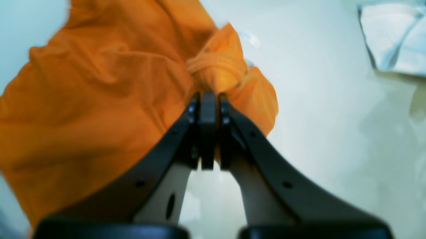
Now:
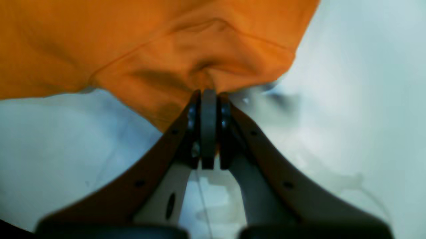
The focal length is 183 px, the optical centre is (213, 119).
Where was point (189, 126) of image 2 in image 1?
on the gripper
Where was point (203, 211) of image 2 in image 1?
out of view
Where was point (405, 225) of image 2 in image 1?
out of view
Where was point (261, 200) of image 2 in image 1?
on the gripper
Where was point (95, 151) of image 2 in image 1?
out of view
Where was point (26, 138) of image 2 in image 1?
out of view
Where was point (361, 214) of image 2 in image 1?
on the gripper
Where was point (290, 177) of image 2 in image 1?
on the gripper
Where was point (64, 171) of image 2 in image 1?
out of view
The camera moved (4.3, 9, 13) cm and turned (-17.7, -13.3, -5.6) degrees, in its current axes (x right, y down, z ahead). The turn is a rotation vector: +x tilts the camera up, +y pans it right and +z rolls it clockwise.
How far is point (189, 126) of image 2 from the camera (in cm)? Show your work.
Match in image 1: it moves with the camera, so can't triangulate
Depth by eye: about 9.0 cm
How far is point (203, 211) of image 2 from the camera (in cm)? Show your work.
Match in image 1: out of view, so can't triangulate
Depth by eye: about 19.5 cm
